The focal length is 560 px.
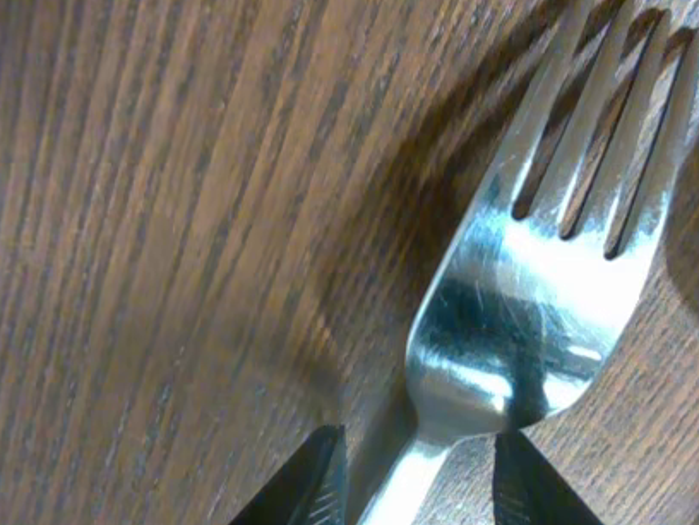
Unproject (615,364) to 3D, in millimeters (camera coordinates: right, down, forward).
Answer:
(46, 18, 91)

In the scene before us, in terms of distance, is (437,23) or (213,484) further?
(213,484)

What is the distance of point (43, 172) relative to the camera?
0.294 ft

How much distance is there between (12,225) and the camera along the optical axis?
9.3 cm

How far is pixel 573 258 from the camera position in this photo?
0.264 feet

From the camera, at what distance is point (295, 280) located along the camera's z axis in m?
0.09

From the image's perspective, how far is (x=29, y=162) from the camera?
89 mm

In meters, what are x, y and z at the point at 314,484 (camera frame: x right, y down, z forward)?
(-0.004, 0.029, 0.073)

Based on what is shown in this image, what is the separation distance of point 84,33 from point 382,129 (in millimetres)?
44

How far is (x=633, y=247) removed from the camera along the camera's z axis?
0.08 metres

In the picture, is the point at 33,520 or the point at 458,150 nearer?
the point at 458,150

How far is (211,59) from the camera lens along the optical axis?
0.264 feet

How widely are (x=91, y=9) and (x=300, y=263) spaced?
0.05m

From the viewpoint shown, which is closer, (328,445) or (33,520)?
(328,445)

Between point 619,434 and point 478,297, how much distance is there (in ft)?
0.13

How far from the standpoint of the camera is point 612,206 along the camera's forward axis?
0.08 metres

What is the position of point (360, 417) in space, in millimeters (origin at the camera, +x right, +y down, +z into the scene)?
(2, 28, 100)

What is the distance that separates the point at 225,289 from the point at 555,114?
5.8 centimetres

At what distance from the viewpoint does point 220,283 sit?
0.09 meters

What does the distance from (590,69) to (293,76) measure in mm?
42
